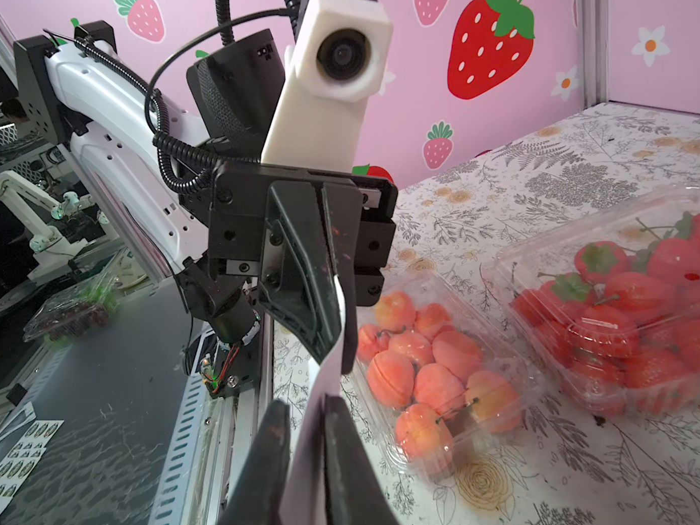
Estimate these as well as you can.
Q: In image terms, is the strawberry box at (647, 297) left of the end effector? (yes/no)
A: no
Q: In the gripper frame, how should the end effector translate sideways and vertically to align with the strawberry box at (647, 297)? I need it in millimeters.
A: right: 269 millimeters, down: 78 millimeters
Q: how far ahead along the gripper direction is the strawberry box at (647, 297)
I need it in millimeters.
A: 155 millimeters
